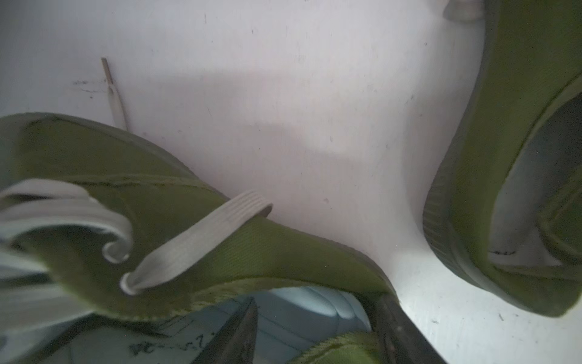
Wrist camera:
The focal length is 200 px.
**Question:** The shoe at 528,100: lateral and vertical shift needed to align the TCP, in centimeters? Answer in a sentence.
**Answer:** Aiming the tool tip at the shoe at 528,100 without moving forward requires 8.8 cm to the right and 8.1 cm up.

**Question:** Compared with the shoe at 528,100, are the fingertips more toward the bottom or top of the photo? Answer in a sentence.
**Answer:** The fingertips are nearer the bottom of the photo than the shoe at 528,100.

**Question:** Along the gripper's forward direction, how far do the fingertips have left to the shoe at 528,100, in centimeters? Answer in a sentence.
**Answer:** Only counting the approach direction, the shoe at 528,100 is forward of the fingertip plane by 2.8 cm.

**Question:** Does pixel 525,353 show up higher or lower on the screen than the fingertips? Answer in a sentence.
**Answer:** In the shot, pixel 525,353 appears lower than the fingertips.

